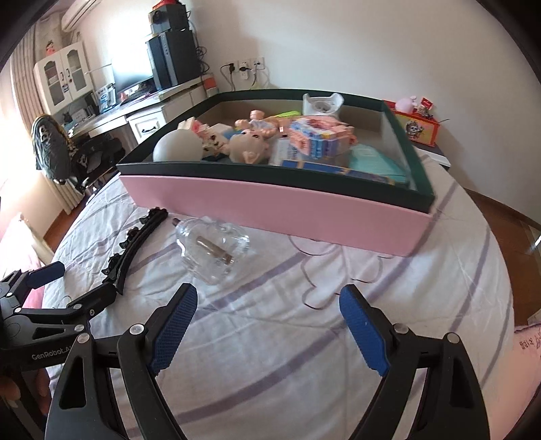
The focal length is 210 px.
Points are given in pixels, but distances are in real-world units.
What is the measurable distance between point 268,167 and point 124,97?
204.2 centimetres

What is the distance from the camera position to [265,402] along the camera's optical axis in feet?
0.282

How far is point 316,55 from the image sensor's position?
2.798 ft

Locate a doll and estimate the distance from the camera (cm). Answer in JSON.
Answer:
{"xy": [249, 143], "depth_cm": 19.4}

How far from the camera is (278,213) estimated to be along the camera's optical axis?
0.474ft

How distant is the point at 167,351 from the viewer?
7.0cm

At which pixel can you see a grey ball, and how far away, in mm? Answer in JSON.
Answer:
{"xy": [176, 145], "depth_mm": 155}

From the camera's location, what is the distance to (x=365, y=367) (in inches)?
3.61

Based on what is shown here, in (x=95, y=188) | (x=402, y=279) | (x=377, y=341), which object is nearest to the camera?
(x=377, y=341)

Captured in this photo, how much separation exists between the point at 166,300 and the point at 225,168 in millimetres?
101

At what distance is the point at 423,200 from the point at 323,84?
1.262 m

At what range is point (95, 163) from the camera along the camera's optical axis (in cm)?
118.5

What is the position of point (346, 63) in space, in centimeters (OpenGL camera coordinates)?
(45.6, 96.4, -83.8)

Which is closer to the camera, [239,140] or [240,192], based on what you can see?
[240,192]

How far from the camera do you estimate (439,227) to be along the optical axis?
143 mm

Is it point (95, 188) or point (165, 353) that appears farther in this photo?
point (95, 188)

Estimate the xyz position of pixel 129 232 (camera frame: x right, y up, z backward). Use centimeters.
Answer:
(-12.9, 0.0, -16.5)

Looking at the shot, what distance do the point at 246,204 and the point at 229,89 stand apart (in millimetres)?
1367

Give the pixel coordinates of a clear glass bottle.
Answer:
[211,249]

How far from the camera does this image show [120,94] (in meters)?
1.222
